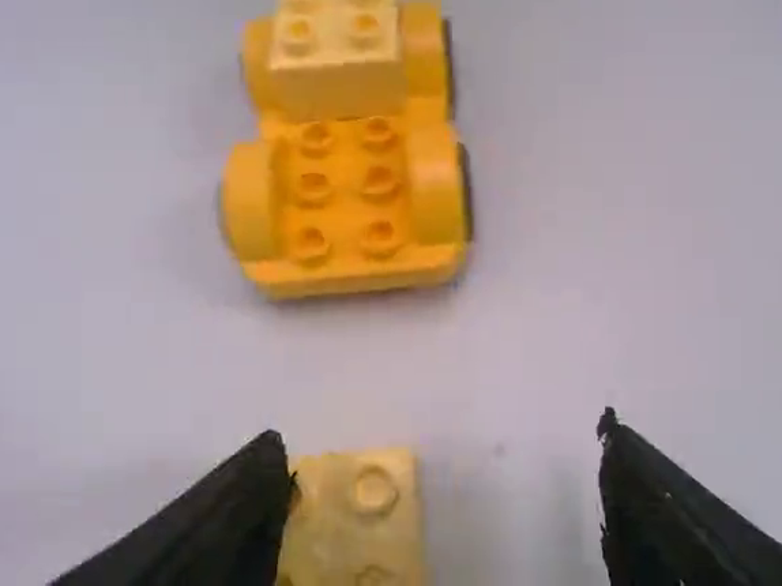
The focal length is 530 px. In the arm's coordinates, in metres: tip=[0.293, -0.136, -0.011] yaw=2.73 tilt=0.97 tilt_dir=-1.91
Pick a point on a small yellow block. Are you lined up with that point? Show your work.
Small yellow block: at (356, 511)
Where the gripper would land, going straight down: (458, 478)
Error right in the picture: about -0.018 m
Error up in the picture: about -0.008 m
Picture right, in the arm's axes = (cos(yaw), sin(yaw)) = (cos(2.73), sin(2.73)) = (-0.916, 0.400)
Picture up, in the arm's axes = (-sin(yaw), cos(yaw)) = (-0.400, -0.916)
Move = error right * picture right + error up * picture up = -0.018 * (-0.916, 0.400) + (-0.008) * (-0.400, -0.916) = (0.020, 0.000) m
Goal = tip + move = (0.293, -0.136) + (0.020, 0.000) = (0.313, -0.136) m
Distance to move = sqrt(0.020^2 + 0.000^2) = 0.02000 m
Lined up (within 0.02 m)? 0.02000 >= 0.02, so no
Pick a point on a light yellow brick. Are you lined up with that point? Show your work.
Light yellow brick: at (337, 62)
Where the gripper would land, going straight down: (458, 478)
Error right in the picture: about -0.024 m
Error up in the picture: about 0.090 m
Picture right, in the arm's axes = (cos(yaw), sin(yaw)) = (cos(2.73), sin(2.73)) = (-0.916, 0.400)
Picture up, in the arm's axes = (-sin(yaw), cos(yaw)) = (-0.400, -0.916)
Move = error right * picture right + error up * picture up = -0.024 * (-0.916, 0.400) + 0.090 * (-0.400, -0.916) = (-0.014, -0.092) m
Goal = tip + move = (0.293, -0.136) + (-0.014, -0.092) = (0.279, -0.228) m
Distance to move = sqrt((-0.014)^2 + (-0.092)^2) = 0.093 m
Lined up (within 0.02 m)? 0.093 >= 0.02, so no
